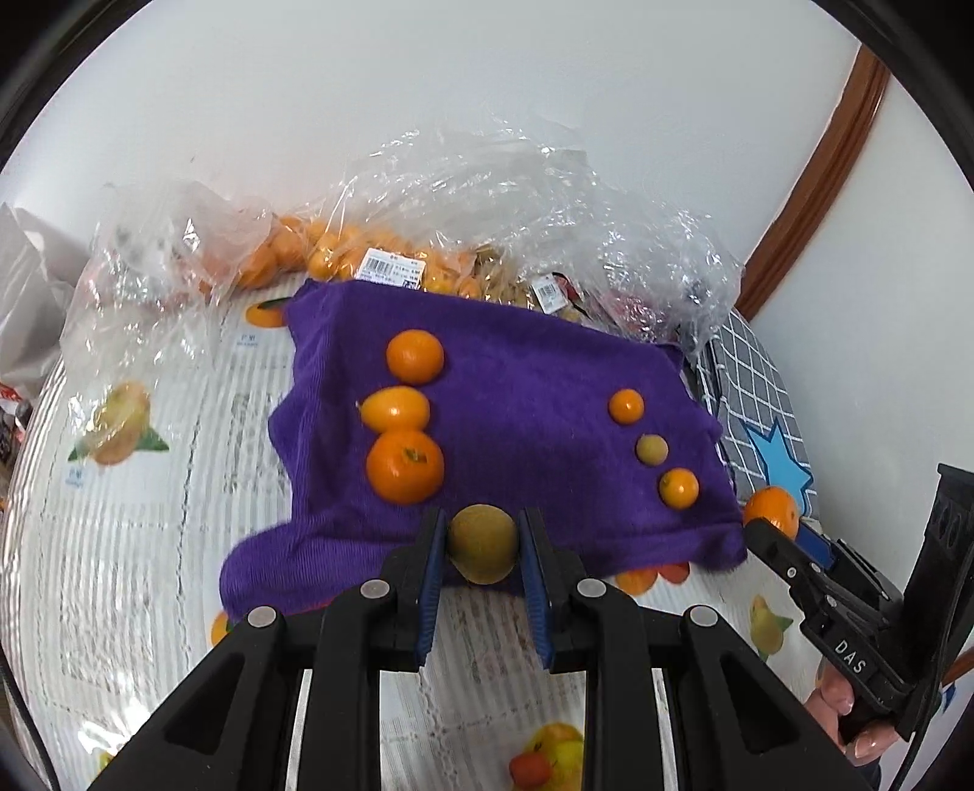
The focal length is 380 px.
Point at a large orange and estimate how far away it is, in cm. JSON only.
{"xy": [403, 462], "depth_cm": 18.8}
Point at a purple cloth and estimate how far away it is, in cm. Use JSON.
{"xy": [522, 426], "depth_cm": 27.6}
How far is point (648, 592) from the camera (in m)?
0.230
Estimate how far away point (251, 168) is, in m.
0.269
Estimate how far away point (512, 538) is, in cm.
11.4
